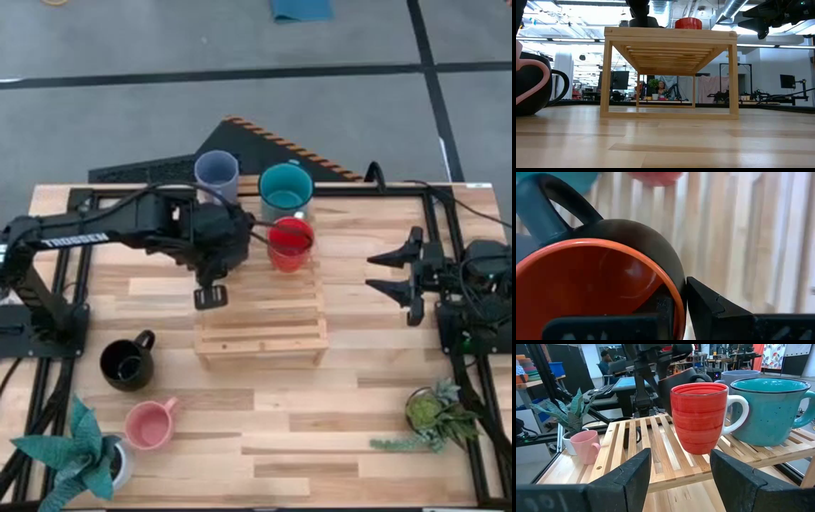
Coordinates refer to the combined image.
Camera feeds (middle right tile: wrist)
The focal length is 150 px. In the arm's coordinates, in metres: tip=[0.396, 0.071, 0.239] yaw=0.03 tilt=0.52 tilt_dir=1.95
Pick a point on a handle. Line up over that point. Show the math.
Handle: pixel (567, 204)
Going straight down, the gripper lands at: (680, 283)
Gap right in the picture ≈ -0.063 m
Gap up in the picture ≈ 0.047 m
Picture right, in the arm's axes = (cos(yaw), sin(yaw)) = (cos(0.03), sin(0.03)) = (1.000, 0.030)
Picture up, in the arm's axes = (-sin(yaw), cos(yaw)) = (-0.030, 1.000)
Move = gap right × picture right + gap up × picture up = -0.063 × (1.000, 0.030) + 0.047 × (-0.030, 1.000) = (-0.064, 0.045) m
Target = tip + move = (0.396, 0.071) + (-0.064, 0.045) = (0.332, 0.116) m
Length of the move = √((-0.064)² + 0.045²) = 0.078 m
Lined up before the move (within 0.02 m)? 0.078 ≥ 0.02, so no
